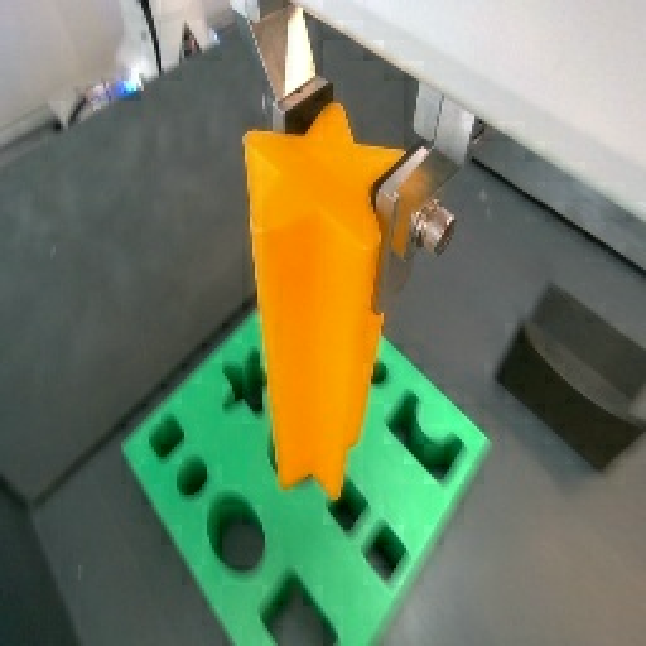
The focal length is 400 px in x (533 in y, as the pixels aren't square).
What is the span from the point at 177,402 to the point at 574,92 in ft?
1.162

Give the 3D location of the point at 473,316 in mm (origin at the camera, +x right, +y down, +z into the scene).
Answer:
(187, -8, 469)

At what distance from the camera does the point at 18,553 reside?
1.067 ft

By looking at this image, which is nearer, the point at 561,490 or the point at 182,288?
the point at 561,490

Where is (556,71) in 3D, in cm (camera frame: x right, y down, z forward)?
(3.9, -3.1, 6.4)

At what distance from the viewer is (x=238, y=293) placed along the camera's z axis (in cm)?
47.5

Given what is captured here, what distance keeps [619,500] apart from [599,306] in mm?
185

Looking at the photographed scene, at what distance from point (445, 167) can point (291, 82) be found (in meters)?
0.058

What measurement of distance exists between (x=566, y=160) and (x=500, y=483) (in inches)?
14.27

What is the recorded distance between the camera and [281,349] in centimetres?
14.6

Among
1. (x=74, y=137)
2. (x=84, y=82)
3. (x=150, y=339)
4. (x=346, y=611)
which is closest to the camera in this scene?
(x=346, y=611)

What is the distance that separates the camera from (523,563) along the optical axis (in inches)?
13.55

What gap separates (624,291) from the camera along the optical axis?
0.482 m

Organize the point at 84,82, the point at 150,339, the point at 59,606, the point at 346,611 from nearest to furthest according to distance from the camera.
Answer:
1. the point at 346,611
2. the point at 59,606
3. the point at 150,339
4. the point at 84,82

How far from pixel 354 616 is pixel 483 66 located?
28.7cm

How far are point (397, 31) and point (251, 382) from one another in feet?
1.125

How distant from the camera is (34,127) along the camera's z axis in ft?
2.317

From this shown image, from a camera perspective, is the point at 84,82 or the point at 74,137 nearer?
the point at 74,137

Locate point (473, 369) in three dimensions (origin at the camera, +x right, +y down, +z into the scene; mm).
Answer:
(175, 36, 436)

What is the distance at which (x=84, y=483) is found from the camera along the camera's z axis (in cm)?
38.2

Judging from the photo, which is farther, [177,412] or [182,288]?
[182,288]

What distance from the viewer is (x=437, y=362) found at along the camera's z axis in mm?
441

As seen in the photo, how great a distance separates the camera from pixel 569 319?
0.440m
